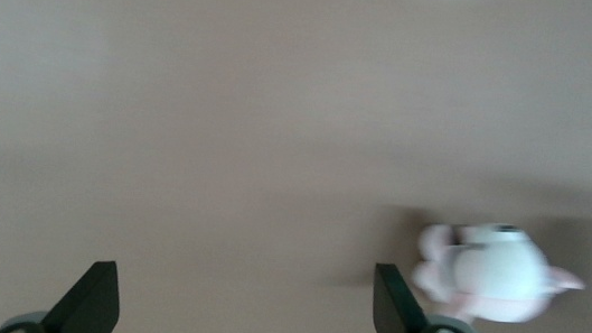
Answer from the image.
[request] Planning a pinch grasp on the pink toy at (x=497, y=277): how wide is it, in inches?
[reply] 4.2
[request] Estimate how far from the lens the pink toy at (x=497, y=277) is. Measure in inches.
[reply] 18.8
